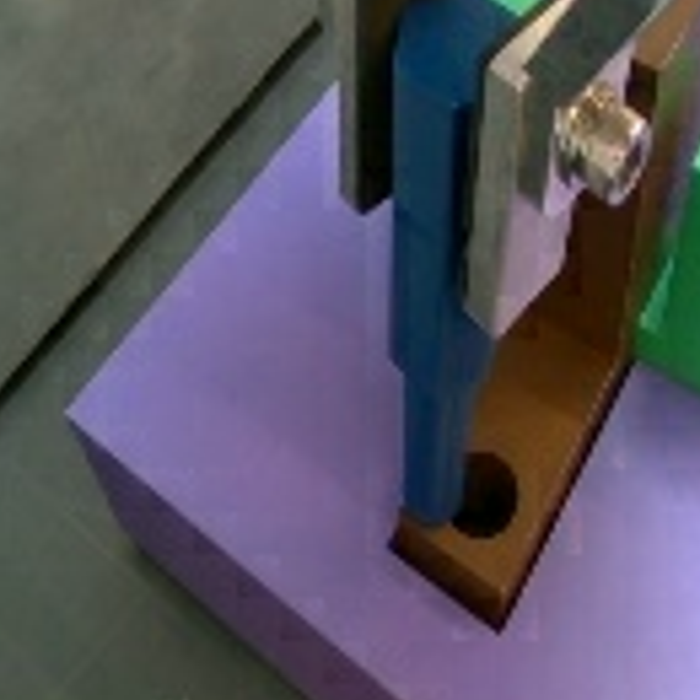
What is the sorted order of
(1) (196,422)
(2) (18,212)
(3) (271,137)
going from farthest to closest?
(3) (271,137) > (2) (18,212) > (1) (196,422)

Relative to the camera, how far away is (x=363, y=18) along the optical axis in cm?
13.1

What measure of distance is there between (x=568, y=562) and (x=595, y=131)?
0.376 feet

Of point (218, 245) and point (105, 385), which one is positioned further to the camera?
point (218, 245)

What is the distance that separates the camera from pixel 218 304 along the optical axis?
0.260 m

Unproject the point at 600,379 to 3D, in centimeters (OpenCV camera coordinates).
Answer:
(6.5, 0.6, 21.6)

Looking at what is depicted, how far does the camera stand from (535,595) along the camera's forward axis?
20.1 cm

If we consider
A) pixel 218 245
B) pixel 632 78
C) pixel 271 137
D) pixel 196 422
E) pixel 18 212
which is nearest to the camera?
pixel 632 78

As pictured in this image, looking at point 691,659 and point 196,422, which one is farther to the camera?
point 196,422

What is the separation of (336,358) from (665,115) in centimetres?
10.4

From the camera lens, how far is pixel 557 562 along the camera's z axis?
0.672 ft

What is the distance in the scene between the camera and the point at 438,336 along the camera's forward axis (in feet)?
0.515

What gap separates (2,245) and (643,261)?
236 mm

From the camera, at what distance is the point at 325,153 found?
28.8cm

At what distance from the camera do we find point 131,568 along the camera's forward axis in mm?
281

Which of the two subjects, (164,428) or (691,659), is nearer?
(691,659)

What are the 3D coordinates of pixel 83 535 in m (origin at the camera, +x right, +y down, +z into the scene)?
(-0.091, 0.048, 0.291)

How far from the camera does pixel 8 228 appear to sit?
326 mm

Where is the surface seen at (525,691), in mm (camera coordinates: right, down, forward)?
(40, 59, 190)

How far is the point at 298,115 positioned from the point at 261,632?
0.202 m

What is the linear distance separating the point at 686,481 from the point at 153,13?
0.264 m

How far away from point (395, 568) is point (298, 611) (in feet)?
0.083

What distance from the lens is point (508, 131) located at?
0.117 meters
